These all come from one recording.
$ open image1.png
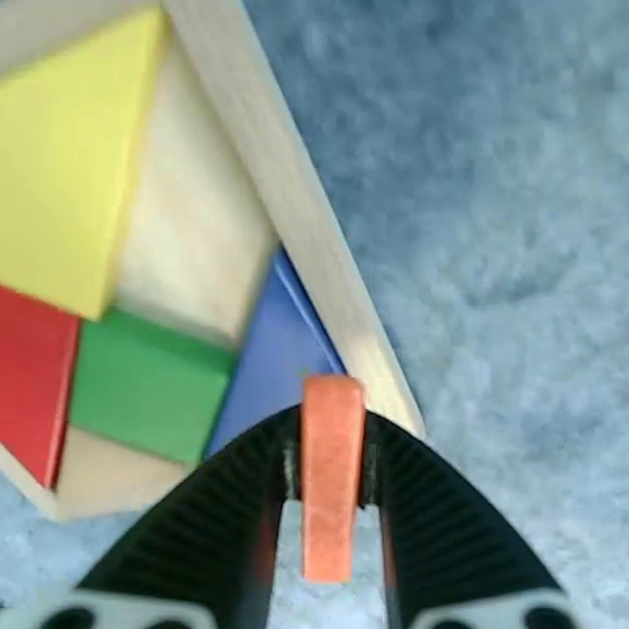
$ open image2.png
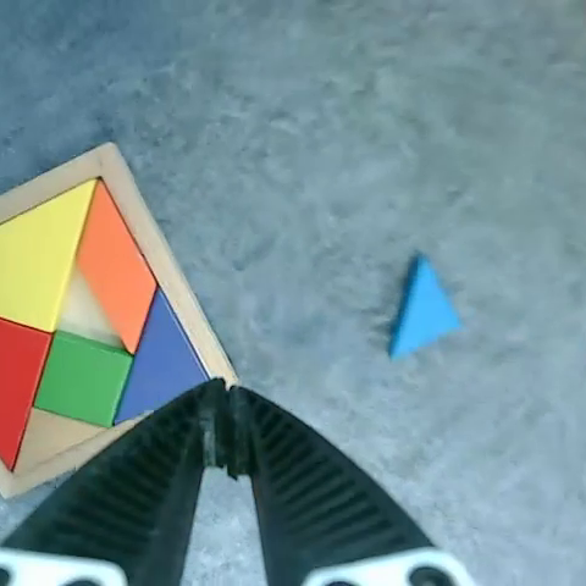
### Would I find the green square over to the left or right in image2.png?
left

